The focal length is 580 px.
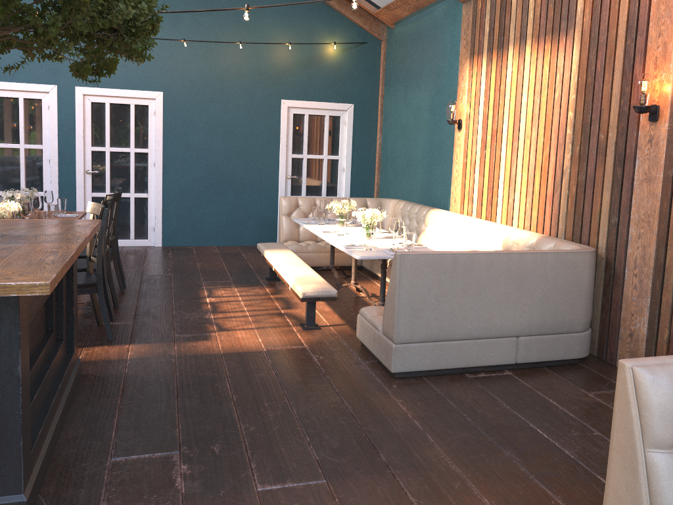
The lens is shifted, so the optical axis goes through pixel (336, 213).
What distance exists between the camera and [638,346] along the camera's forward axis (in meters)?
4.10

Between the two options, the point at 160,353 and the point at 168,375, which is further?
the point at 160,353

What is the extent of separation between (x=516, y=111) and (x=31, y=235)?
4.27 m

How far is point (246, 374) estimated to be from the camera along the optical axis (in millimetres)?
3875

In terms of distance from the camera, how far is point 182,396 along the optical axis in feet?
11.5

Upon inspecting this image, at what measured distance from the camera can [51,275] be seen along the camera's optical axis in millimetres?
2216

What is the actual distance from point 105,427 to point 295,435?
1.01 m

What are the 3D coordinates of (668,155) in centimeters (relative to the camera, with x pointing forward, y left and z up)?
(386, -220, 38)

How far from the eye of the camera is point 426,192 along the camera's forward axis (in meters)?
7.55

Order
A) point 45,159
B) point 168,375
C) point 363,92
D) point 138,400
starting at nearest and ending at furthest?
point 138,400 < point 168,375 < point 45,159 < point 363,92

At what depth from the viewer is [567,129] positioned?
482 centimetres

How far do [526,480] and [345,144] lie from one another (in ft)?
22.3

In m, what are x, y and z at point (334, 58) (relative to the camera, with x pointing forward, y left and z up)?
(8.85, 0.03, 2.35)

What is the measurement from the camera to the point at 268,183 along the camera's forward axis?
346 inches

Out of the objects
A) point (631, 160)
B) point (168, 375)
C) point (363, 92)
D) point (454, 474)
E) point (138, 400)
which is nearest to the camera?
point (454, 474)

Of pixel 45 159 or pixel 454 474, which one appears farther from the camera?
pixel 45 159

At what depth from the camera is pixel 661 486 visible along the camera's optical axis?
1801mm

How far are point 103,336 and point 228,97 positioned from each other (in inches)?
188

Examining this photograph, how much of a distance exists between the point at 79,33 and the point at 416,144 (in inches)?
209

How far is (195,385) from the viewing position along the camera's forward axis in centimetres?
367

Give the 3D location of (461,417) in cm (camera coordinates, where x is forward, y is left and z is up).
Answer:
(338, -73, -118)

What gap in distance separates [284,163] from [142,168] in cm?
205

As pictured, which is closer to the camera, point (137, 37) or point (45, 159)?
point (137, 37)
